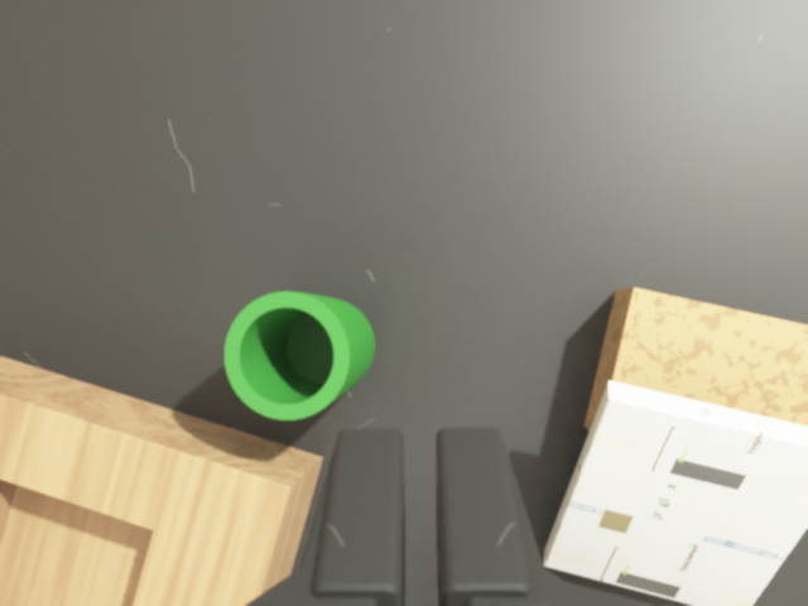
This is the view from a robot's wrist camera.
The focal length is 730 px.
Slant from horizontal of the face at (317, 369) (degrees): 0
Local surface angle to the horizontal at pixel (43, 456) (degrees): 0
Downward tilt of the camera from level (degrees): 83
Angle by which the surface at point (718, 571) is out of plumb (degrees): 55
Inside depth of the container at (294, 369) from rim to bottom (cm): 4.2
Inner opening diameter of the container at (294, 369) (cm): 2.5
